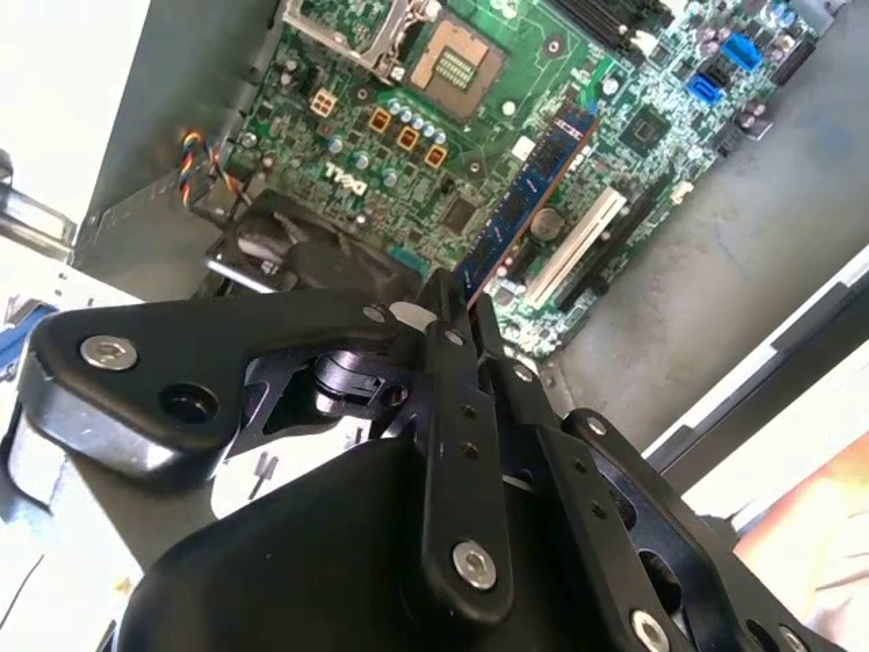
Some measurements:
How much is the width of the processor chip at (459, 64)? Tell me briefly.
Around 4.0 centimetres across.
